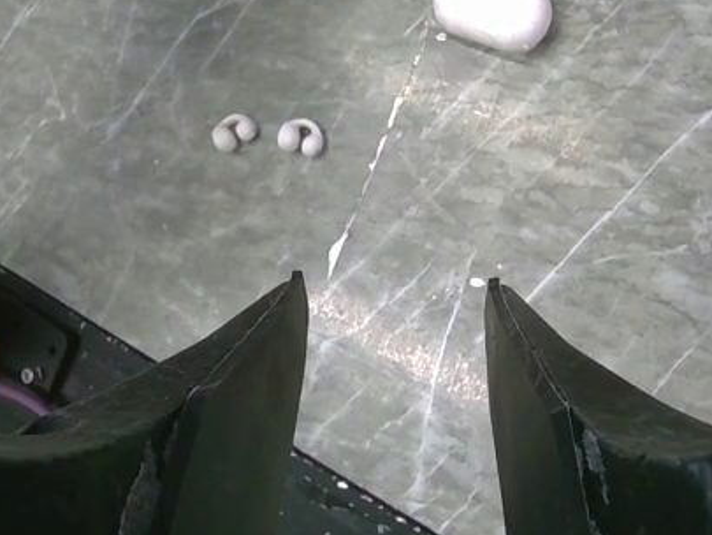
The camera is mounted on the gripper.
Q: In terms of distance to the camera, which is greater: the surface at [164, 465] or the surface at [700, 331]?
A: The surface at [700, 331]
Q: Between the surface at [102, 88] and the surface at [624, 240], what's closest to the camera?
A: The surface at [624, 240]
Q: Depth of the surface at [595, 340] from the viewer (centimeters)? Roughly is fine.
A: 35 centimeters
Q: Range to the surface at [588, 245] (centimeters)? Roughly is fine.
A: 35 centimeters
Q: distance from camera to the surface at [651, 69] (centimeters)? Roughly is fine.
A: 34 centimeters
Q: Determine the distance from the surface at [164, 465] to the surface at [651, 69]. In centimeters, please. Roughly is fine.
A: 34 centimeters
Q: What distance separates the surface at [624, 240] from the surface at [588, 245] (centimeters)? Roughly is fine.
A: 2 centimeters
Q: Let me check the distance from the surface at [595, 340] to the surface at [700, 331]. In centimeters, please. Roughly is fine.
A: 5 centimeters
